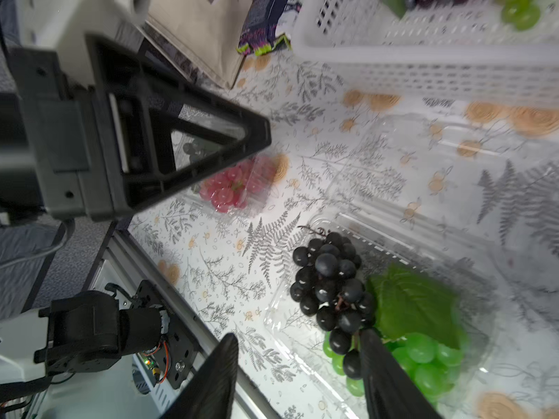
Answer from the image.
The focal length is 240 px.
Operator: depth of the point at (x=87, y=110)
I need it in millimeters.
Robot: 108 mm
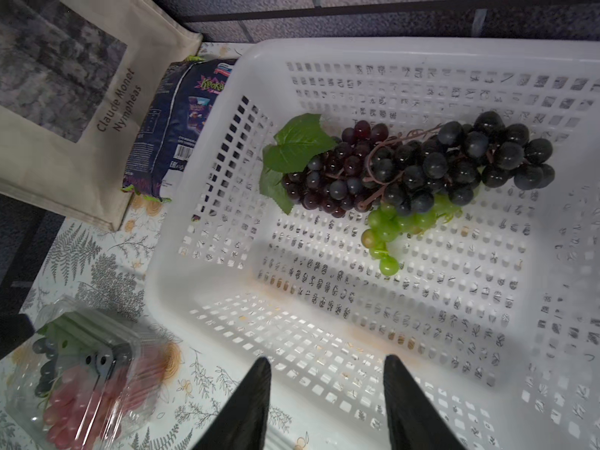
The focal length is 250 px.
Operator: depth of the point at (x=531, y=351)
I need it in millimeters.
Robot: 181 mm
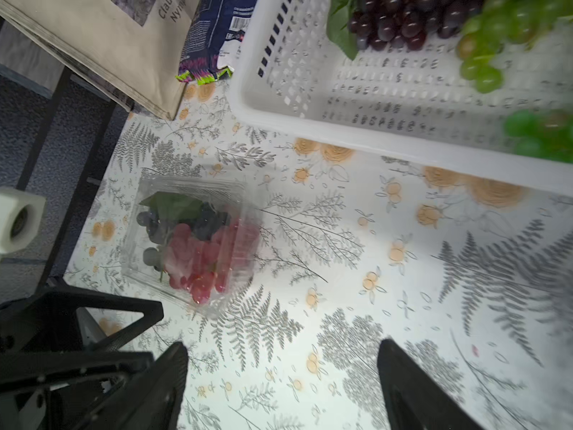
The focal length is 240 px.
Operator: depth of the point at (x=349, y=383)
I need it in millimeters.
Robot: 224 mm
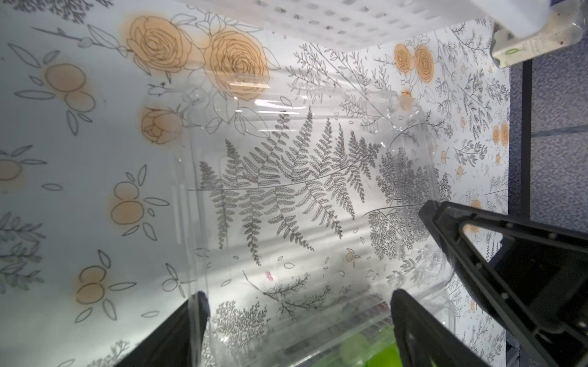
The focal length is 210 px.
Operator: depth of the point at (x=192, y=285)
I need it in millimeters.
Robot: 117 mm
